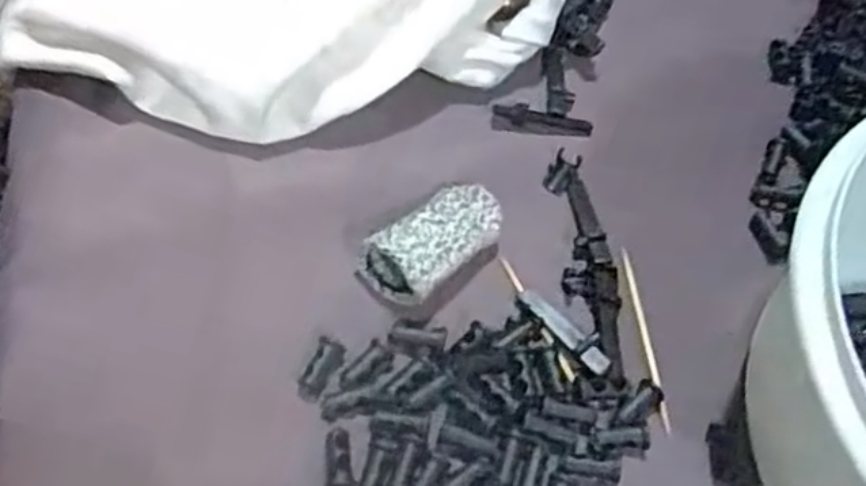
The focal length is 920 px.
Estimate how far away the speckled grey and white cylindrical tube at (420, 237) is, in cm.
28.5
